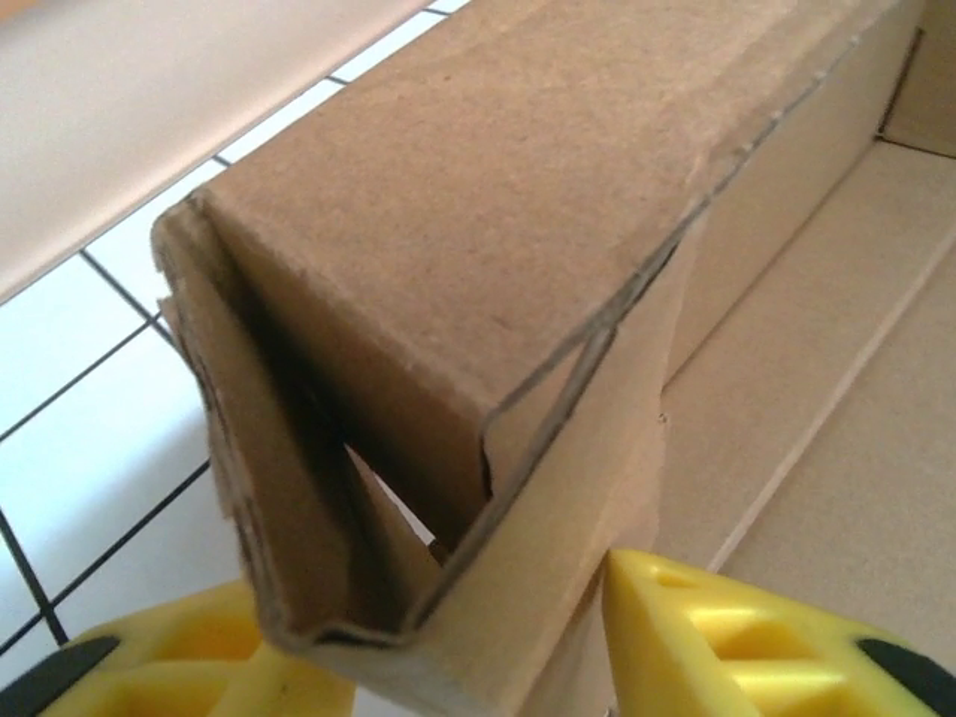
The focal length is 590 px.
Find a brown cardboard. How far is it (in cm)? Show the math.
Position in the image: (752, 399)
Endpoints: (736, 306), (849, 388)
Size in the image = √((849 - 736)² + (388 - 306)²) = 140 px
Physical size ≈ 5.0 cm
Depth = focal length · physical size / size in the image = 590 · 5.0 / 140 = 21.1 cm
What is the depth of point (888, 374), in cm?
20.6
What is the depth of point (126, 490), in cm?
24.4
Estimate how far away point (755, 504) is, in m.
0.19
